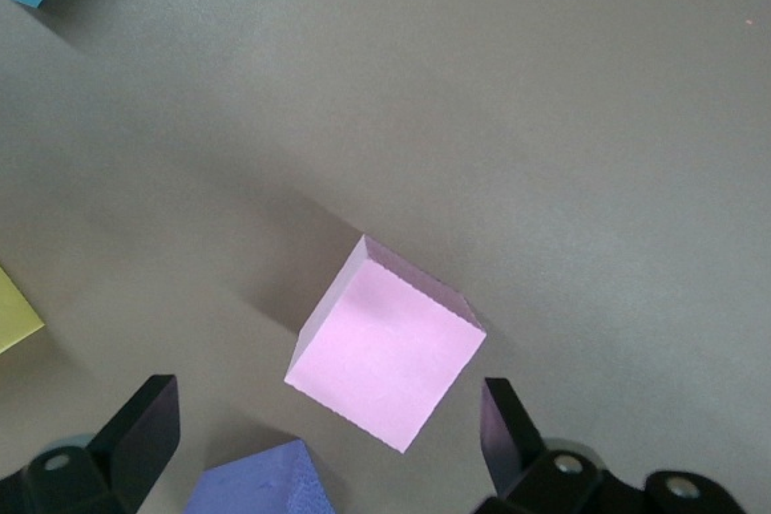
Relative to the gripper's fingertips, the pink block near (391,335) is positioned 2.2 centimetres to the right, 0.8 centimetres up and 4.7 centimetres forward.
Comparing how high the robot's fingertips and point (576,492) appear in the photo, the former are higher.
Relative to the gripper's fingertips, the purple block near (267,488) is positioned 3.5 centimetres to the left, 7.8 centimetres down and 7.6 centimetres forward.
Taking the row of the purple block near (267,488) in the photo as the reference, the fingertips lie above it.
